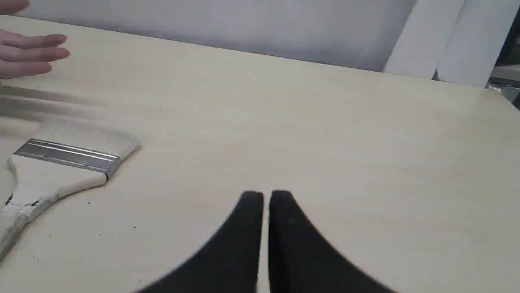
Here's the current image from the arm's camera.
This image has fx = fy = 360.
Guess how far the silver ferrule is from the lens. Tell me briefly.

The silver ferrule sits about 36.4 cm away.

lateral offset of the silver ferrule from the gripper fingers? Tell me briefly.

I'd say 19.7 cm left.

